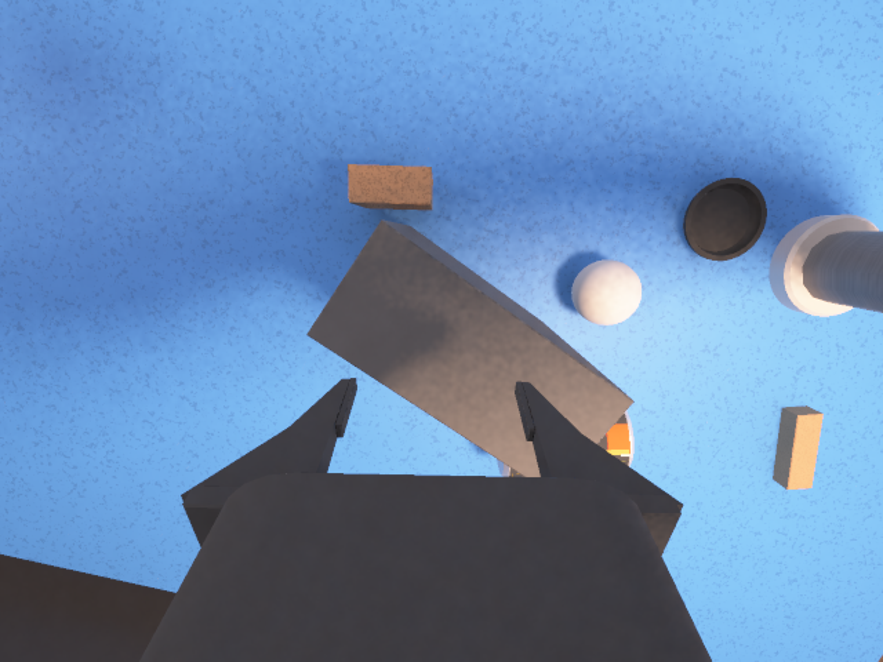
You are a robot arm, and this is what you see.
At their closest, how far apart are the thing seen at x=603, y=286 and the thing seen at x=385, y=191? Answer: 14 centimetres.
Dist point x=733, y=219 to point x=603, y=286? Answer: 15 centimetres.
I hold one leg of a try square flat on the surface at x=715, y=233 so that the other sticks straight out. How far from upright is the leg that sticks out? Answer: 0°.
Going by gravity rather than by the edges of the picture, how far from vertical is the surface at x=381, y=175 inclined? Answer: 90°.
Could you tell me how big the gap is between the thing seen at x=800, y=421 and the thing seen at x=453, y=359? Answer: 26 centimetres.
